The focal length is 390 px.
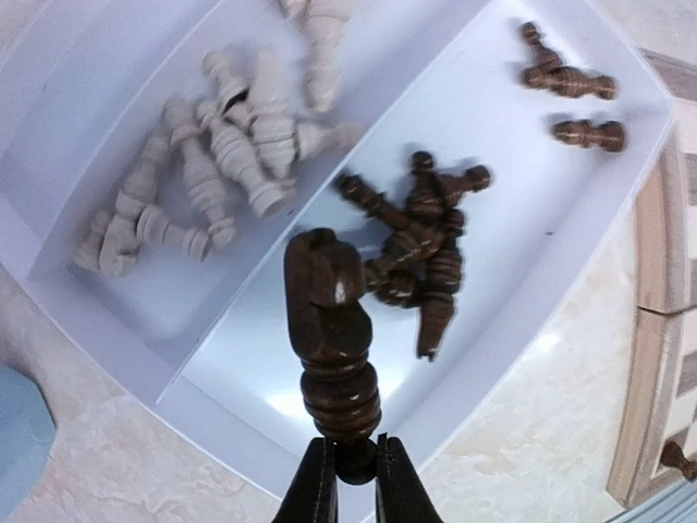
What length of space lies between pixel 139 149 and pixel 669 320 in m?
0.282

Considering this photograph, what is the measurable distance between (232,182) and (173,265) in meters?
0.047

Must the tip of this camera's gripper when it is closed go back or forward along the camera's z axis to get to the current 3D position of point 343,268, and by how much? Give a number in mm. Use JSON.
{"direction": "back", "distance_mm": 27}

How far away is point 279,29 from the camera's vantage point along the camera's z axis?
0.496 ft

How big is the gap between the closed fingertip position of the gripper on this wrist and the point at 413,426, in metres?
0.085

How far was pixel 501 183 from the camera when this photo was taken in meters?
0.167

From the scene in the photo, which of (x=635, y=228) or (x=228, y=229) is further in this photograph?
(x=635, y=228)

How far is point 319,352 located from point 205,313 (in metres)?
0.111

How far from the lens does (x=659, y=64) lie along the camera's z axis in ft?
0.479

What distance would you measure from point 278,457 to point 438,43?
0.209 m

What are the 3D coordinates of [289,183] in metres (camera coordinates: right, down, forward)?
(-0.024, -0.031, 0.149)

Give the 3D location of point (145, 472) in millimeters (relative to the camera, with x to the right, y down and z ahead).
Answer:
(-115, 119, 173)

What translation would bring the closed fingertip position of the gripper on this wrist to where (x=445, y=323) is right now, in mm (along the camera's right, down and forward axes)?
(35, -27, 49)

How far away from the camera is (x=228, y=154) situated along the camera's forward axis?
0.142m

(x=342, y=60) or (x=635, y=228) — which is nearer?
(x=342, y=60)

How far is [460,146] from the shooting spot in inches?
6.46

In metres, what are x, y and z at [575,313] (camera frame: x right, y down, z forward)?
(0.121, 0.028, 0.182)

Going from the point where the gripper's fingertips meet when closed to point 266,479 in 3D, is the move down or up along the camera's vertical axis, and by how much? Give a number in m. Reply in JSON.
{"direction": "down", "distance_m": 0.042}

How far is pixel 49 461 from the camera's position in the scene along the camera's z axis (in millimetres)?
168

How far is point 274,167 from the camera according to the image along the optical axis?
0.483ft

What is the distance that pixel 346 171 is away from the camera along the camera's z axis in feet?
0.529

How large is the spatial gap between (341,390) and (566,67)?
184mm

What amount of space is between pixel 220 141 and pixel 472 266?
0.399 feet

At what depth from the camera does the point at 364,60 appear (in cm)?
15.7

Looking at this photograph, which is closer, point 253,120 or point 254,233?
point 253,120
